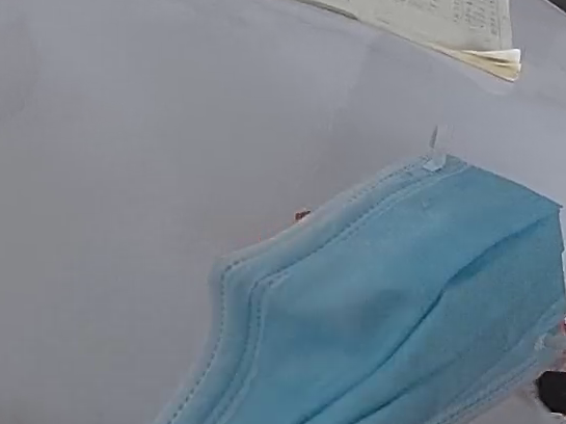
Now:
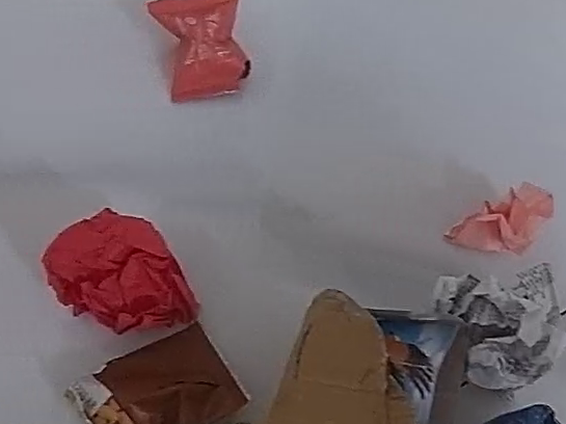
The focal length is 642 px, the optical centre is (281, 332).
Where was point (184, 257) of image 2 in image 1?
out of view
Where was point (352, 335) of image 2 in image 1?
out of view
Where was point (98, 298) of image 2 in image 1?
out of view
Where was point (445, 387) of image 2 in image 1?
out of view
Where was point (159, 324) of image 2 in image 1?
out of view
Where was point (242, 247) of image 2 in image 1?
out of view
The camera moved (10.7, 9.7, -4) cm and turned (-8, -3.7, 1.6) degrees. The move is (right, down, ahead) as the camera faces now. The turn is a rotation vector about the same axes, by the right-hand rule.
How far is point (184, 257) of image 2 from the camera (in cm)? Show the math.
In image 1: out of view, so can't triangulate
Depth by eye ≈ 30.0 cm
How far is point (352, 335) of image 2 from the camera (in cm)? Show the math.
In image 1: out of view, so can't triangulate
Depth by eye ≈ 23.1 cm
